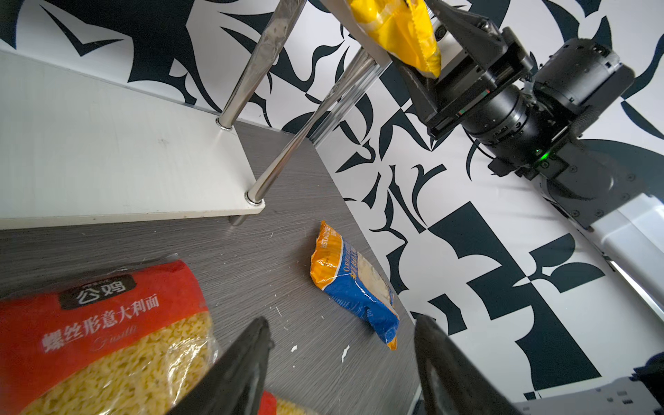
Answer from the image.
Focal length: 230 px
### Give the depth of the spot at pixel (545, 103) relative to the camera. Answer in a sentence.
Measured from the camera, the spot at pixel (545, 103) is 24.0 centimeters away.

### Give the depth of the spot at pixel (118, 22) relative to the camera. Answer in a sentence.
Measured from the camera, the spot at pixel (118, 22) is 37.7 centimeters away.

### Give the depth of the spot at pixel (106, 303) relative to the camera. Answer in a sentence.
Measured from the camera, the spot at pixel (106, 303) is 21.4 centimeters away.

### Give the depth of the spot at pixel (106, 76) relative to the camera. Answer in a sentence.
Measured from the camera, the spot at pixel (106, 76) is 41.8 centimeters away.

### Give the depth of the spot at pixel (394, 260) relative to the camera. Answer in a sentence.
Measured from the camera, the spot at pixel (394, 260) is 75.5 centimeters away.

